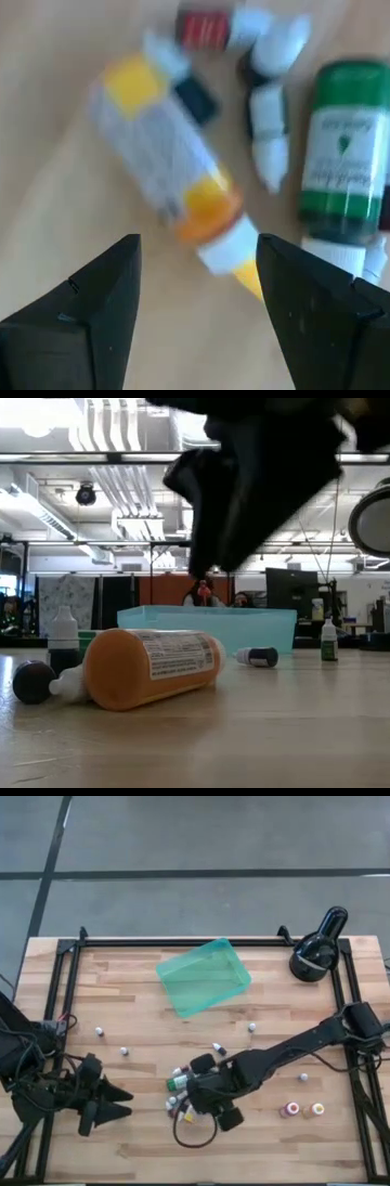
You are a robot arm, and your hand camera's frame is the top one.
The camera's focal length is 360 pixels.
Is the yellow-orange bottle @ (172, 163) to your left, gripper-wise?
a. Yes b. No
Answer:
a
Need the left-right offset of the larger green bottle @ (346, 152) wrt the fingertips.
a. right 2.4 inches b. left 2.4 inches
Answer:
a
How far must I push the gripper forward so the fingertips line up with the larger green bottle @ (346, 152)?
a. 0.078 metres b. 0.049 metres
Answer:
b
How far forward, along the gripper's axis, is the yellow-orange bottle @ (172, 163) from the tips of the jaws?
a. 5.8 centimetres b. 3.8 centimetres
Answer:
b
